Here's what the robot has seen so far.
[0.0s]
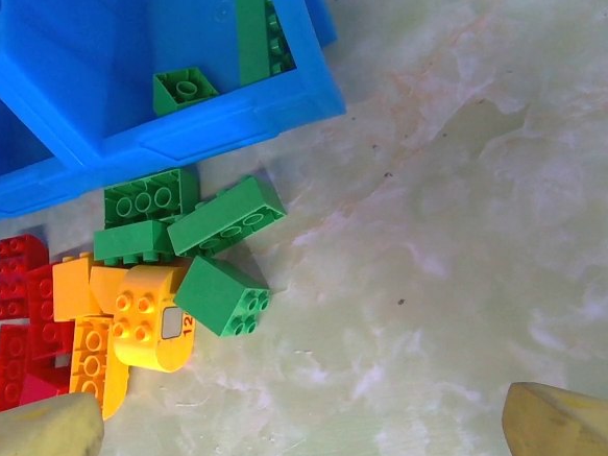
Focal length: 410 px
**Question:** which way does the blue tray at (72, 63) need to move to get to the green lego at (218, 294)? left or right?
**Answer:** Right.

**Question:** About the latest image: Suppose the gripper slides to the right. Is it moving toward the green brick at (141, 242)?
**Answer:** No.

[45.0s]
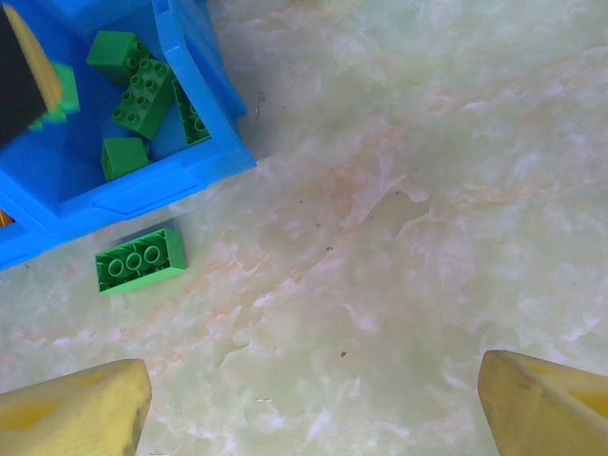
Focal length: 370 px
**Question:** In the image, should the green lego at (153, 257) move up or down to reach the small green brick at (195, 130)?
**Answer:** Up.

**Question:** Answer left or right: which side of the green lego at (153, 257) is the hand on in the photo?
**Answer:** Right.

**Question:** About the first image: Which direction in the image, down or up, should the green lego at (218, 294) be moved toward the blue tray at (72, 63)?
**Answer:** Up.

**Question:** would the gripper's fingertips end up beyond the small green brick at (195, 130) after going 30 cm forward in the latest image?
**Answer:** Yes.

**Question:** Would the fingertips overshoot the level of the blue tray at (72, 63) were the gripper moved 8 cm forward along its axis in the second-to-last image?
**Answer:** No.

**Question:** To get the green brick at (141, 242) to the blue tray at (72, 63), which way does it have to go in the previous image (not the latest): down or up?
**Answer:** Up.

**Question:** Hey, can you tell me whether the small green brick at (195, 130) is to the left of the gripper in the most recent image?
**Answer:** Yes.

